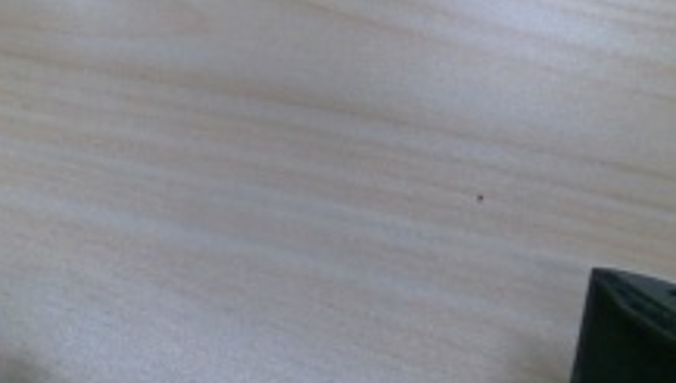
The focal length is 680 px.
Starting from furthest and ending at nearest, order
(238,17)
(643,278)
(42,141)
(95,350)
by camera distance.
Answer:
(238,17) → (42,141) → (95,350) → (643,278)

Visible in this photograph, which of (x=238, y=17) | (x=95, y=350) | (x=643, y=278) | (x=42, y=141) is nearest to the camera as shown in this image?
(x=643, y=278)

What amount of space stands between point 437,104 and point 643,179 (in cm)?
4.7

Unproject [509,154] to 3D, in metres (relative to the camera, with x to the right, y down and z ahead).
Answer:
(0.037, -0.008, 0.162)

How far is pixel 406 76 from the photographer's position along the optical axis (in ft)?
0.567

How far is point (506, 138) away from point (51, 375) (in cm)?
11.2

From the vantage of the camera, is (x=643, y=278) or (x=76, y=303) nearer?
(x=643, y=278)

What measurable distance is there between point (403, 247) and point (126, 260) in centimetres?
5.7

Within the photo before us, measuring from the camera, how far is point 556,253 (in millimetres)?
148

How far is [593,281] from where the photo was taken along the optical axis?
3.87 inches

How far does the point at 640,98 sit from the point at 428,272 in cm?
7.3

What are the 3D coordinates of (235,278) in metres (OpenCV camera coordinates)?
(-0.021, 0.018, 0.135)

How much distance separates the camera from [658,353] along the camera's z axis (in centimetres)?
8.6

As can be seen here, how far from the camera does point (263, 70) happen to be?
0.169 metres

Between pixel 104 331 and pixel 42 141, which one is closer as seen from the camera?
pixel 104 331

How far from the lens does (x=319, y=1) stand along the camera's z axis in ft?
0.607

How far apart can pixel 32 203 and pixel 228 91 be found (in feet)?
0.176

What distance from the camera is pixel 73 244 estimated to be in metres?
0.135

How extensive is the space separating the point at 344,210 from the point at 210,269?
0.105 ft

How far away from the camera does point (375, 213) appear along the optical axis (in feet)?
0.487

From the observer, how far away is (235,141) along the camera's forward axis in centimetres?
15.6

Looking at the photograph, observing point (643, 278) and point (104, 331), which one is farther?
point (104, 331)

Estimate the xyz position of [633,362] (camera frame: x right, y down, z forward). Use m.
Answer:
(0.037, 0.022, 0.090)
